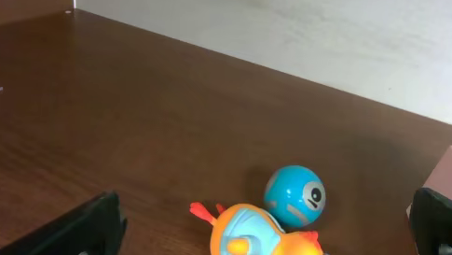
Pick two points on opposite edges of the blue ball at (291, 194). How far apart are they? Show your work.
Actual size ≈ 5.3 cm
Edges: (269, 183), (321, 209)
Apparent size = √((321 - 269)² + (209 - 183)²) = 58 px
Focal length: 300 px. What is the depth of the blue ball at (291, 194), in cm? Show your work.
Depth = focal length · actual size / apparent size = 300 · 5.3 / 58 = 27.4 cm
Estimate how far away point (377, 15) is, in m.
0.55
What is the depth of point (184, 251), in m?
0.25
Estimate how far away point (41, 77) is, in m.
0.42
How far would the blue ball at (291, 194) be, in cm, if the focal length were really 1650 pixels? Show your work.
Depth = focal length · actual size / apparent size = 1650 · 5.3 / 58 = 150.8 cm
